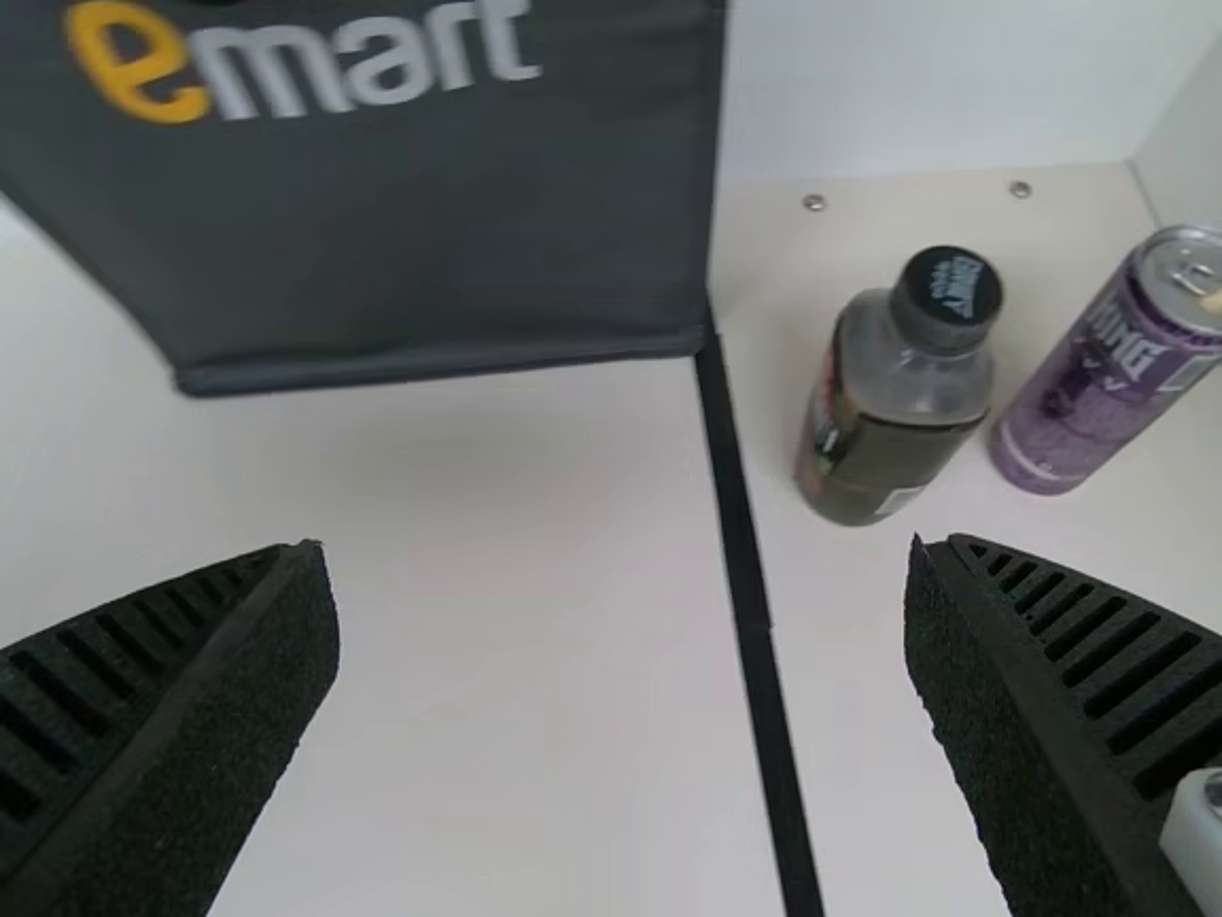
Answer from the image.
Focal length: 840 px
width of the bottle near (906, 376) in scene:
6.9cm
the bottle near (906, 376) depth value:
32.8cm
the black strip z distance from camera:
37.9cm
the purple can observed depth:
32.8cm
